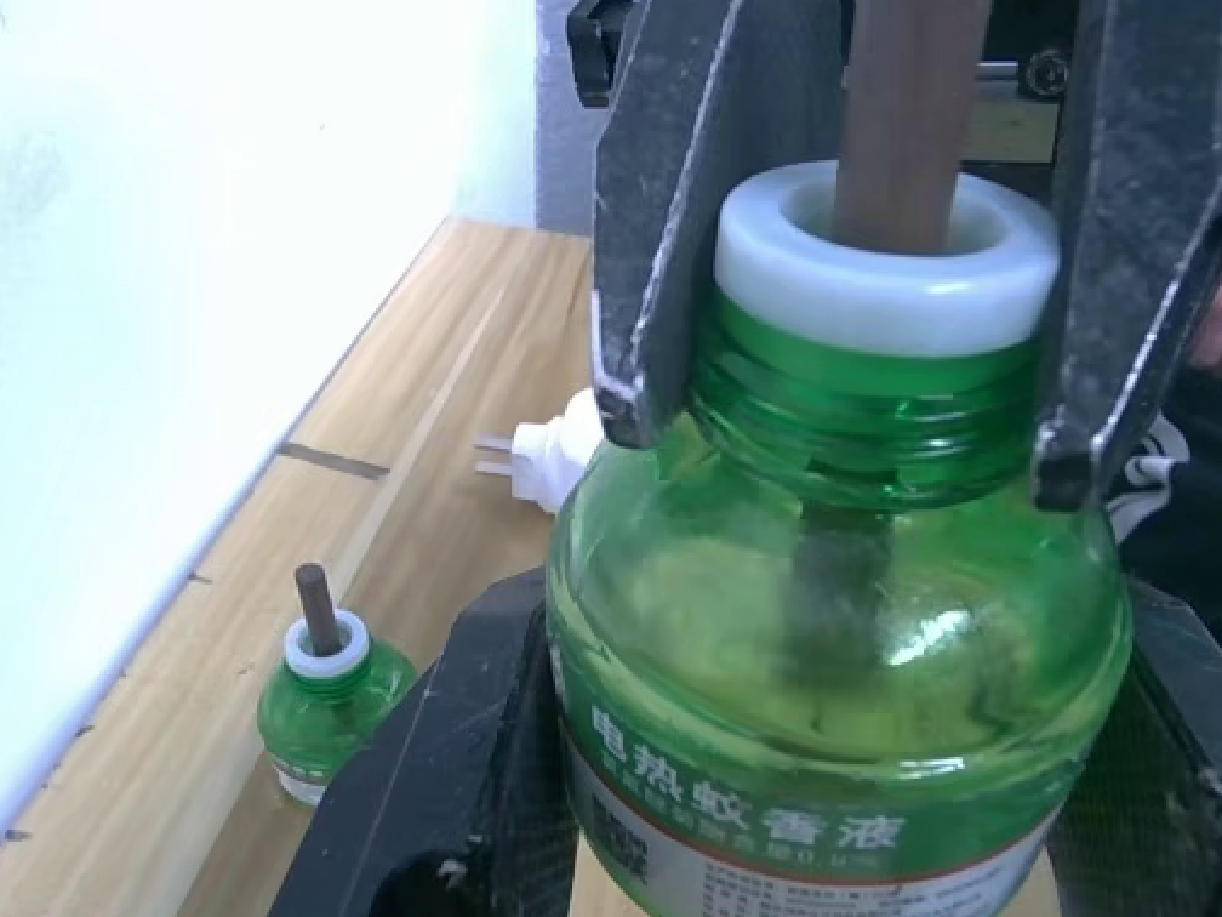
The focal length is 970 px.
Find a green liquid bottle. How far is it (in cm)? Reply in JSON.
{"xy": [842, 663], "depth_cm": 6.0}
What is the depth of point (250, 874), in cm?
25.8
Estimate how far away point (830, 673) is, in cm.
6.0
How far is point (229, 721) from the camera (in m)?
0.29
